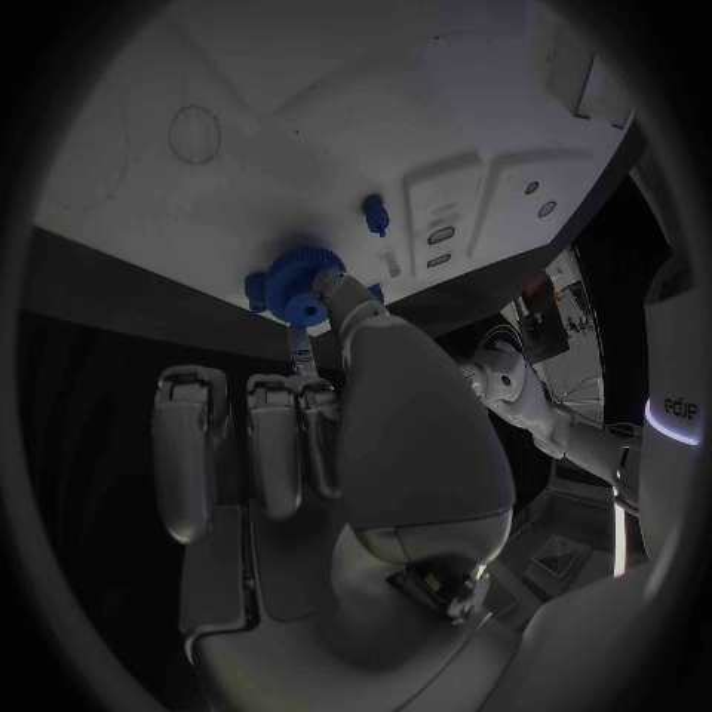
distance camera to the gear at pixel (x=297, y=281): 131 millimeters
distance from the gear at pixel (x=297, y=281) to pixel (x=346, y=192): 58 millimeters
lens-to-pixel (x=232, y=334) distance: 229 millimeters
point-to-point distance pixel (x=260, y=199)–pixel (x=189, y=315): 139 millimeters
